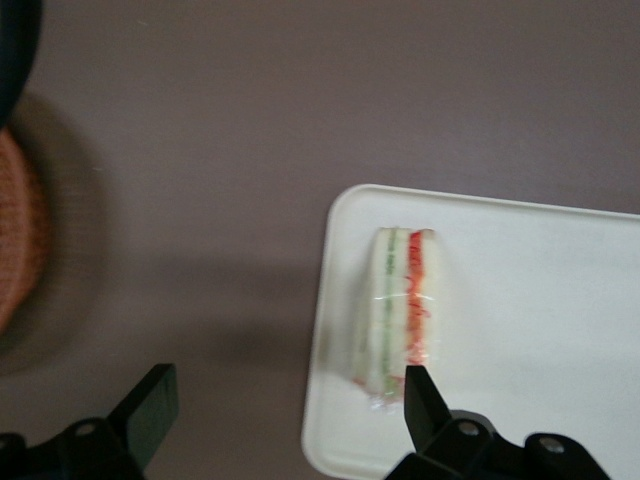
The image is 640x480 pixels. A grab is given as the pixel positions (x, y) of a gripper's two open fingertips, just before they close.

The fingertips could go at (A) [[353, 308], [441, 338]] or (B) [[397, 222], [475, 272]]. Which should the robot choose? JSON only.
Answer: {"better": "A", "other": "slips"}

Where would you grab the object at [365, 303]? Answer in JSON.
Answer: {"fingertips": [[351, 306], [445, 328]]}

